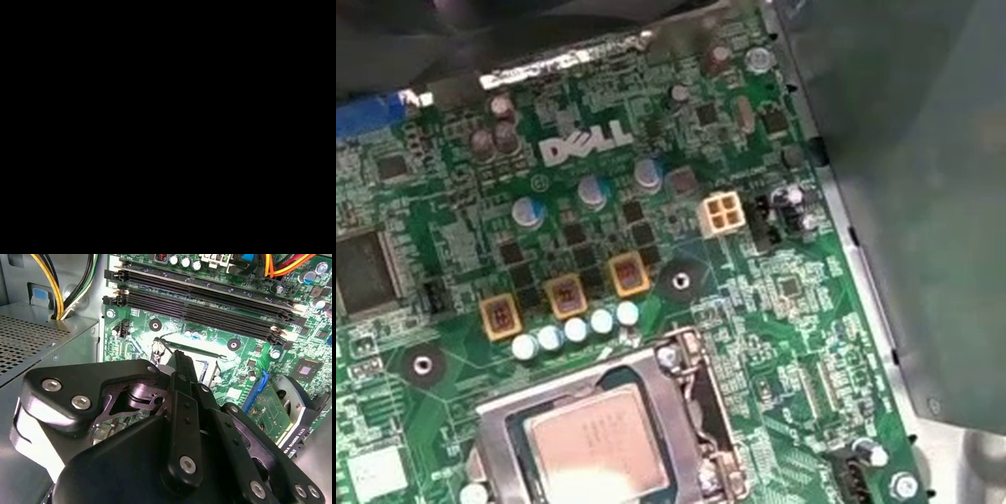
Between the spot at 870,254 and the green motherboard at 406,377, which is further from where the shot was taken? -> The spot at 870,254.
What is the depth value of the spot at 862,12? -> About 0.189 m.
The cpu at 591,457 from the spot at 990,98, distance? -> About 0.130 m.
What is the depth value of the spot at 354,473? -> About 0.193 m.
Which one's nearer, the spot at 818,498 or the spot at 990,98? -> The spot at 990,98.
